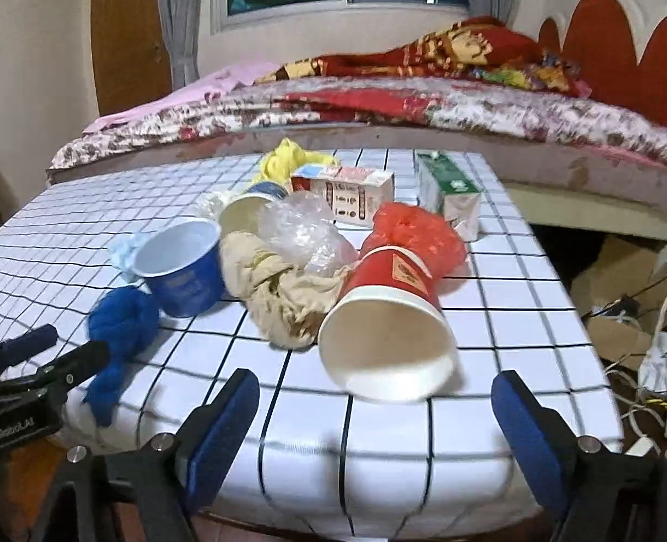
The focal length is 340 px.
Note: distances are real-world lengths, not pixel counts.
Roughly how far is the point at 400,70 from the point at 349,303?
1.395 meters

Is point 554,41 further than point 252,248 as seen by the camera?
Yes

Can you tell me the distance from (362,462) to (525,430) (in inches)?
4.04

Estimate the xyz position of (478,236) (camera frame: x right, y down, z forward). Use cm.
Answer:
(14.3, -3.5, 31.1)

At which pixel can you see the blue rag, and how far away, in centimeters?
(118, 330), 20.0 centimeters

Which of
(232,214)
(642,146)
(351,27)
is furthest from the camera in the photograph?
(351,27)

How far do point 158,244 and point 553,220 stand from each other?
30.31 inches

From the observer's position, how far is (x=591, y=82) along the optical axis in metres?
0.920

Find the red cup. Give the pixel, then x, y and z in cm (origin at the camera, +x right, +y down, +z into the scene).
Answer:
(388, 336), at (2.7, 3.3, 16.3)

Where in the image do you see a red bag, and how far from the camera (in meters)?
[414,231], 0.237 meters

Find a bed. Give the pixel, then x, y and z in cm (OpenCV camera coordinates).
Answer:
(425, 105), at (17.2, -32.5, 58.3)

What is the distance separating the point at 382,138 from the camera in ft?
1.990

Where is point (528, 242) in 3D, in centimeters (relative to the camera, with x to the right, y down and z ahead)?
(19.4, -3.0, 29.5)

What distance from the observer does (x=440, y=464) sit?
0.145m

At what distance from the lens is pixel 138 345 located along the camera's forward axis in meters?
0.217

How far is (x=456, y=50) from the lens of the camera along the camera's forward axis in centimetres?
113.0

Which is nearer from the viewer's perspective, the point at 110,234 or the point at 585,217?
the point at 110,234

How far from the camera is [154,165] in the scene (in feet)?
2.317

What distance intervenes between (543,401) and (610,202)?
724 millimetres

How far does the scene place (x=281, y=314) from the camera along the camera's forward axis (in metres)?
0.208

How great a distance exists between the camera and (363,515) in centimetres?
15.6
